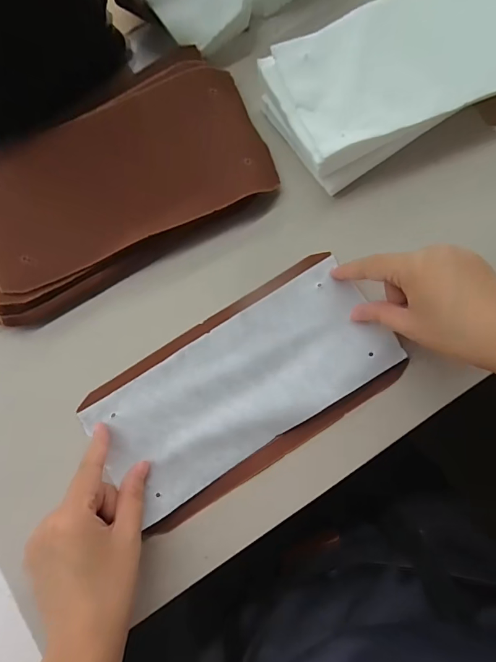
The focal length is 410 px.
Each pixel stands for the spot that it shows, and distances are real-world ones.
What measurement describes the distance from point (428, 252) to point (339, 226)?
0.113 meters

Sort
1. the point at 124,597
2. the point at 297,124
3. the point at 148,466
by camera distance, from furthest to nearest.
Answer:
the point at 297,124 > the point at 148,466 > the point at 124,597

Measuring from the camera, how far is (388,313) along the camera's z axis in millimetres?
305

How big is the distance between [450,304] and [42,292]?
12.40 inches

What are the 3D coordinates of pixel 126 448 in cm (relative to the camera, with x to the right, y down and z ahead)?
(-9.9, 9.7, 33.5)

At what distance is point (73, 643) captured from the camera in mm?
237

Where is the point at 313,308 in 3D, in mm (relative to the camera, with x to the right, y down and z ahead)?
(57, -18, 354)

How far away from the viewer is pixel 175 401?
33.9 cm

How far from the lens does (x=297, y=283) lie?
0.363 m

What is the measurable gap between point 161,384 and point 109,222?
5.65 inches

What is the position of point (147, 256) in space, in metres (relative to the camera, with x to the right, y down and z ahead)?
(-0.086, -0.063, 0.370)

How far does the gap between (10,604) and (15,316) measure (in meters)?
0.228

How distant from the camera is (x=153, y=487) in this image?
0.321 metres

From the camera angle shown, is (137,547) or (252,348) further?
(252,348)

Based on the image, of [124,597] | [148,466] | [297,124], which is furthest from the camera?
[297,124]

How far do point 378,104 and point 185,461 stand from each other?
32.9 centimetres

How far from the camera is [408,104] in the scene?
1.144 feet

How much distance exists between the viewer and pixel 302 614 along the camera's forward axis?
354 mm

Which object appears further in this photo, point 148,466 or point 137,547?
point 148,466

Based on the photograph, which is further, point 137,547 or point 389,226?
point 389,226

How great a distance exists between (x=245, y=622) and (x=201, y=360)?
0.260 metres

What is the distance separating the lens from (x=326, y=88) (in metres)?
0.358

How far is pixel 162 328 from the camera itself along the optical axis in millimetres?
393
